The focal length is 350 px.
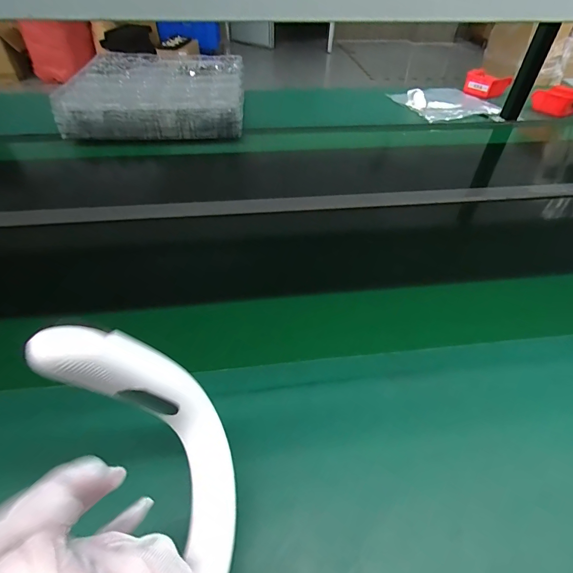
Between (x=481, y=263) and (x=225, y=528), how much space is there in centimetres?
153.7

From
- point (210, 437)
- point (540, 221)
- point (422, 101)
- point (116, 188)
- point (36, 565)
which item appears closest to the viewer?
point (36, 565)

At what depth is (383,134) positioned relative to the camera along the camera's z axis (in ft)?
4.491

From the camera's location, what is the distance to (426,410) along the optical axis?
17.88 inches

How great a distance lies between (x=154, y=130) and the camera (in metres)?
1.013

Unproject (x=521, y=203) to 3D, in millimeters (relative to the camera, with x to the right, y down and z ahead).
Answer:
(964, -339, 1445)

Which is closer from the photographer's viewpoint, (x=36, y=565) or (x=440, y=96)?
(x=36, y=565)

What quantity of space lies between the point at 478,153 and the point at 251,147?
85.7 centimetres

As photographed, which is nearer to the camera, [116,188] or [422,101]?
[116,188]

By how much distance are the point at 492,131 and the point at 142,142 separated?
1.177 meters

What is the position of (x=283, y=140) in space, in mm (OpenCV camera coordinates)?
(-10, -552, 1334)

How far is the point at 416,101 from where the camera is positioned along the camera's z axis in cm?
126.1

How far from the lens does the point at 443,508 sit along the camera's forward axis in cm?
38.1

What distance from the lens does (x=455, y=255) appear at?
4.797ft

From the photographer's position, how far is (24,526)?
172mm

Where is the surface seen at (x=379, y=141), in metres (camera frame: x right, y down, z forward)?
(0.366, -0.569, 1.384)

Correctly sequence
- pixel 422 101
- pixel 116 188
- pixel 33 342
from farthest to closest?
pixel 422 101, pixel 116 188, pixel 33 342

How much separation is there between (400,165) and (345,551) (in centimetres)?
143.4

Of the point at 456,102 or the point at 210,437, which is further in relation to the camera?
the point at 456,102

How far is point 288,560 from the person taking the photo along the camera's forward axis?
34.1 cm

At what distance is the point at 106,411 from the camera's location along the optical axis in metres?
0.462

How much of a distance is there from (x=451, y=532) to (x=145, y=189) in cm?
123.1

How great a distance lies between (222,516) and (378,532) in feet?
0.577
